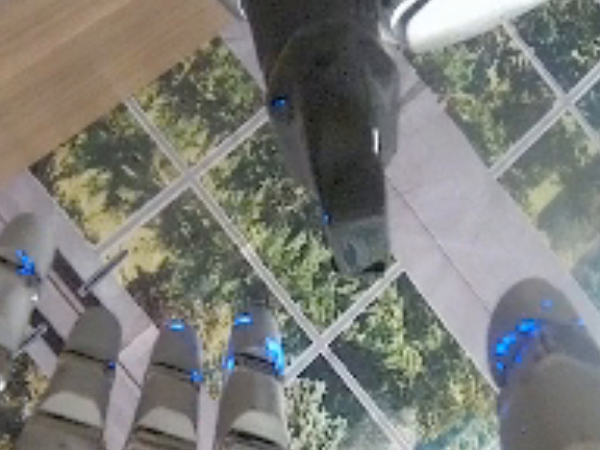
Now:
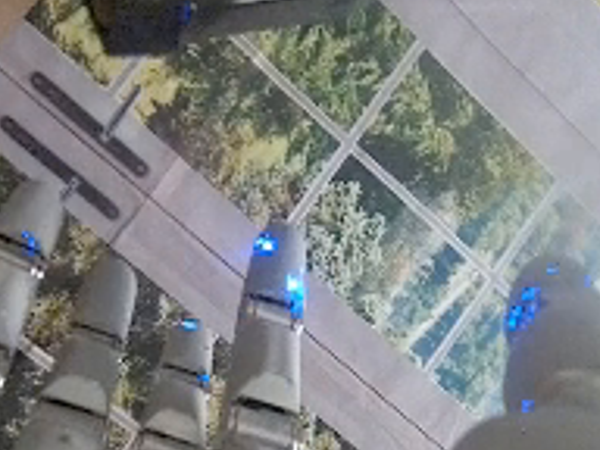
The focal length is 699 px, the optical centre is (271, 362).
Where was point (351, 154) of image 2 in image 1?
[321, 354]
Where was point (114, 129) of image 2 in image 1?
[93, 286]
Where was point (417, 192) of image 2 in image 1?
[380, 402]
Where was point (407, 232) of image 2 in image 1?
[366, 440]
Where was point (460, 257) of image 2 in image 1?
out of view
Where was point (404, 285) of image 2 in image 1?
out of view
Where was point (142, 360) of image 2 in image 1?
out of view
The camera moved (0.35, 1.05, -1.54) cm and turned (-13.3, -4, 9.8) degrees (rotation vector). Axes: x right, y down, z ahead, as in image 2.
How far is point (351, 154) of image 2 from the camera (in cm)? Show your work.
Match in image 1: (321, 354)
Lens distortion: small, but non-square pixels can throw off triangulation
Depth ~ 67.1 cm
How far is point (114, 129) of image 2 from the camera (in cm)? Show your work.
Match in image 1: (93, 286)
Lens distortion: small, but non-square pixels can throw off triangulation
Depth ~ 63.0 cm
